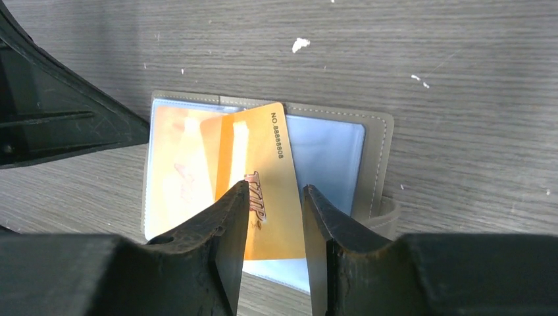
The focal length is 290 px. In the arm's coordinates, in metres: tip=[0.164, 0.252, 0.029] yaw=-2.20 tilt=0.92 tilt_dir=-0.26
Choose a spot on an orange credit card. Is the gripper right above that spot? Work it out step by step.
Orange credit card: at (263, 148)
Where the gripper would land: (282, 188)
Gap right in the picture: about -0.012 m
Gap up in the picture: about 0.021 m
Picture right, in the arm's axes = (cos(yaw), sin(yaw)) = (cos(-2.20), sin(-2.20)) = (-0.589, -0.808)
Picture up, in the arm's axes = (-sin(yaw), cos(yaw)) = (0.808, -0.589)
Move = gap right * picture right + gap up * picture up = -0.012 * (-0.589, -0.808) + 0.021 * (0.808, -0.589) = (0.024, -0.003) m
Target = tip + move = (0.164, 0.252) + (0.024, -0.003) = (0.188, 0.249) m
Distance to move = sqrt(0.024^2 + (-0.003)^2) = 0.024 m
Lined up (within 0.02 m)? 0.024 >= 0.02, so no
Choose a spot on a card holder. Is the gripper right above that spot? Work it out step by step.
Card holder: at (386, 141)
Where the gripper would land: (282, 188)
Gap right in the picture: about 0.053 m
Gap up in the picture: about 0.026 m
Picture right, in the arm's axes = (cos(yaw), sin(yaw)) = (cos(-2.20), sin(-2.20)) = (-0.589, -0.808)
Picture up, in the arm's axes = (-sin(yaw), cos(yaw)) = (0.808, -0.589)
Move = gap right * picture right + gap up * picture up = 0.053 * (-0.589, -0.808) + 0.026 * (0.808, -0.589) = (-0.010, -0.058) m
Target = tip + move = (0.164, 0.252) + (-0.010, -0.058) = (0.154, 0.194) m
Distance to move = sqrt((-0.010)^2 + (-0.058)^2) = 0.059 m
Lined up (within 0.02 m)? 0.059 >= 0.02, so no
